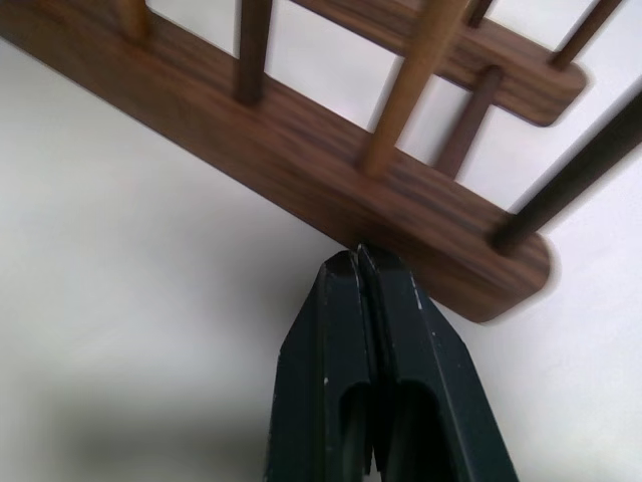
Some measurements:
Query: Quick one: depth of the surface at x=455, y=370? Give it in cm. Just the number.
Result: 6.0
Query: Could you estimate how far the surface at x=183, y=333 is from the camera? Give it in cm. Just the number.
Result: 9.3
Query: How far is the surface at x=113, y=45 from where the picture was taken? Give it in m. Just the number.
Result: 0.101
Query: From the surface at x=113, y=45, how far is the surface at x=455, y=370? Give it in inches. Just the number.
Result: 4.3
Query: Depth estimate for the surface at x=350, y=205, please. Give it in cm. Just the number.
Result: 9.6
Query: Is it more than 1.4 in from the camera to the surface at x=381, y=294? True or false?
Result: True.
